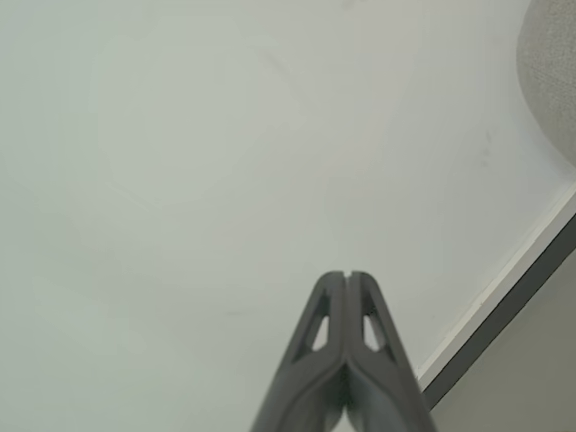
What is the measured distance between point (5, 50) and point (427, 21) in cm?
43.3

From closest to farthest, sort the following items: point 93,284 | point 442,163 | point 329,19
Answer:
1. point 329,19
2. point 442,163
3. point 93,284

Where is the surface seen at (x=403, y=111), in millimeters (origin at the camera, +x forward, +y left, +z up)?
(562, -133, 121)

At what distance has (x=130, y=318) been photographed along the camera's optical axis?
0.679 metres

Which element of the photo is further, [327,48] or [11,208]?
[11,208]

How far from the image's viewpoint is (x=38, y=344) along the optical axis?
696 mm

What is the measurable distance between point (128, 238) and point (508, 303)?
20.97 inches

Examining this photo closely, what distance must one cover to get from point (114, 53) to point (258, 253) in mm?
275

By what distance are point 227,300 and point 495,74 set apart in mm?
442

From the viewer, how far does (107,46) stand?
53.2 centimetres

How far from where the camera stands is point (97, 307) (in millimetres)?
671

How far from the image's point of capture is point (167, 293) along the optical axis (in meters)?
0.664

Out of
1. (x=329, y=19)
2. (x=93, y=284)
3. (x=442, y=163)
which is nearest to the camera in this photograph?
(x=329, y=19)

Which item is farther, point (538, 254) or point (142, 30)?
point (538, 254)

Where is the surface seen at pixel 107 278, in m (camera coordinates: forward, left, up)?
(0.652, 0.230, -0.081)

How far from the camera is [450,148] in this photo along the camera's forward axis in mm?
583

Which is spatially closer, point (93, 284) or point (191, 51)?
point (191, 51)

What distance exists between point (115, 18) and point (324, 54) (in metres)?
0.211

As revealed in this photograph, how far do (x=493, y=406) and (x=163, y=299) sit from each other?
0.490 meters

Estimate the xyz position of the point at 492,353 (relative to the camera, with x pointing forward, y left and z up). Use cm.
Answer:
(70.7, -31.4, -21.2)

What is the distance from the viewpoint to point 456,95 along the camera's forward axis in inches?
21.84

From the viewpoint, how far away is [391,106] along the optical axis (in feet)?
1.837

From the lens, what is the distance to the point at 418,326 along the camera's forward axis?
0.702 m
